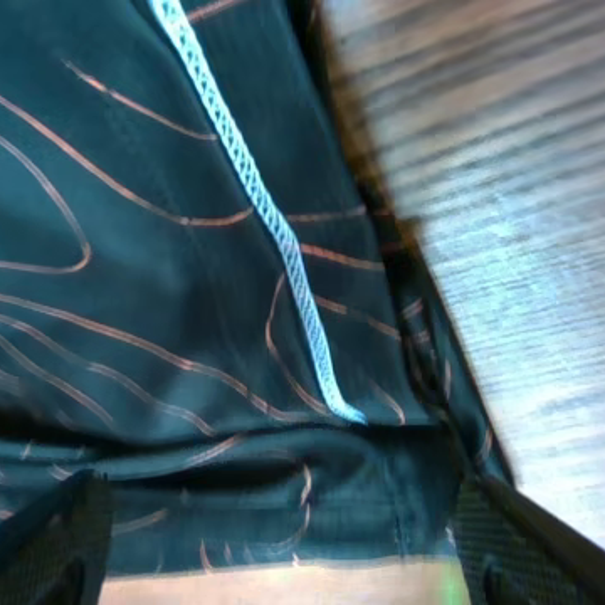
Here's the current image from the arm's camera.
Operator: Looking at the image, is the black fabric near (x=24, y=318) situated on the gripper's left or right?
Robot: left
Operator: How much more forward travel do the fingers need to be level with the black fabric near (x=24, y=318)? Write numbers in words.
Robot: six centimetres
